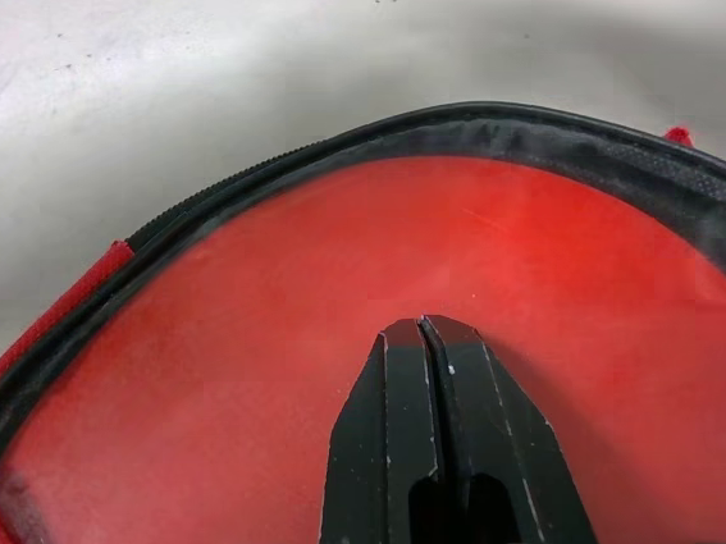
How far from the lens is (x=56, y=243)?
14.1 centimetres

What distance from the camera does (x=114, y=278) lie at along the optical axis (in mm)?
115

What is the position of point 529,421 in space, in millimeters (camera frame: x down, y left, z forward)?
(21, -23, 69)

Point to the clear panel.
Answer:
[341, 279]

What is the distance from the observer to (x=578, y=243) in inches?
4.58

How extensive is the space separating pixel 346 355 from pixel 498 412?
0.144ft

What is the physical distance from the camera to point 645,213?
12.1 cm

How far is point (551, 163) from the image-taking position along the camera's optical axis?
13.2 centimetres

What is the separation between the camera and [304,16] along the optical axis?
0.20 metres

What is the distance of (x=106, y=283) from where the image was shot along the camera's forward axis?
114 millimetres

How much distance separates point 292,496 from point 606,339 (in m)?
0.07

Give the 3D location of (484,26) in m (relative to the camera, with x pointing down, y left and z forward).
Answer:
(-0.091, -0.045, 0.187)

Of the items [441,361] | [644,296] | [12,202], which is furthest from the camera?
[12,202]

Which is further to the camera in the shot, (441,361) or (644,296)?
(644,296)

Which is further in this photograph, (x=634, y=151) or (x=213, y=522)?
(x=634, y=151)

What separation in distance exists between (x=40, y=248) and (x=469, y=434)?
13.1cm

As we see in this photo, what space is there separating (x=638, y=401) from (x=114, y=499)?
0.10 m

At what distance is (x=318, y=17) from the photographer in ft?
0.64
